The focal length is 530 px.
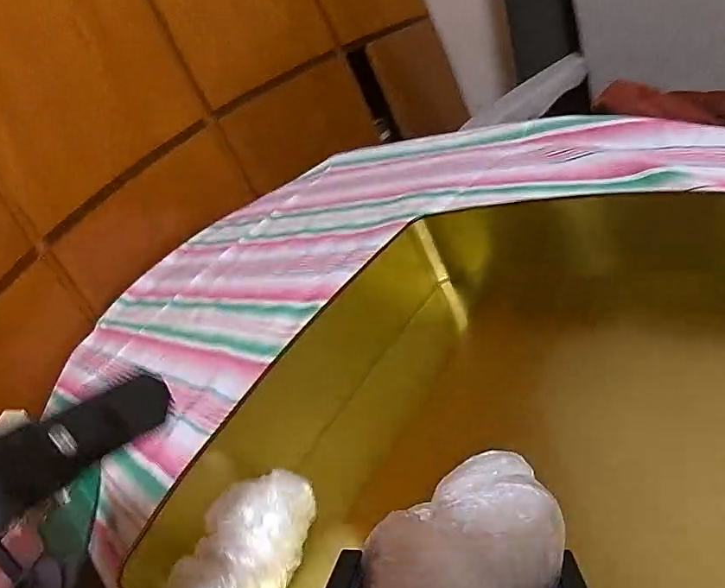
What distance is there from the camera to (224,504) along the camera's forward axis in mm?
211

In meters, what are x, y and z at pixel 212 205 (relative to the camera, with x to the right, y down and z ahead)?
(-0.280, -0.172, 0.958)

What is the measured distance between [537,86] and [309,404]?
757 millimetres

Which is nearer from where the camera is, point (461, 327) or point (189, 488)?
point (189, 488)

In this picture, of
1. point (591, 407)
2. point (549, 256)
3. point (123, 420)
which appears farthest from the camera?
point (549, 256)

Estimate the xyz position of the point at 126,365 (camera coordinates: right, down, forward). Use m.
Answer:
(-0.260, 0.064, 0.538)

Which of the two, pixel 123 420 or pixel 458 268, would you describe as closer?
pixel 123 420

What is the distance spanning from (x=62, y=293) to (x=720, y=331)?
0.85 metres

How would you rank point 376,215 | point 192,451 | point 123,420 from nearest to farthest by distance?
point 123,420, point 192,451, point 376,215

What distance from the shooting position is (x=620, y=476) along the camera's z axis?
0.581 ft

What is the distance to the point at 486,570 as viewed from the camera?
3.55 inches

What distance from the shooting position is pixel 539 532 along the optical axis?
98mm

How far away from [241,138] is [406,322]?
30.94 inches

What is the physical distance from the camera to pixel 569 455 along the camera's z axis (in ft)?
0.65

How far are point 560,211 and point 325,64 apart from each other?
98.5cm

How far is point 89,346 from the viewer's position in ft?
2.26

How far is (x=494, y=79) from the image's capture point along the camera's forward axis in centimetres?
138.8

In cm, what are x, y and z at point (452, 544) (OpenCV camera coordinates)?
(1.7, 4.9, 9.4)

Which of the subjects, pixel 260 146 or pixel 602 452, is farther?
pixel 260 146

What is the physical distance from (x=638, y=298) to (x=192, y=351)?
1.225ft

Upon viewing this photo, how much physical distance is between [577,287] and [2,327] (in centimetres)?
79.2

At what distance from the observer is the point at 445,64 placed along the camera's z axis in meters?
1.41

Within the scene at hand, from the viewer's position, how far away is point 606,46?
34.33 inches
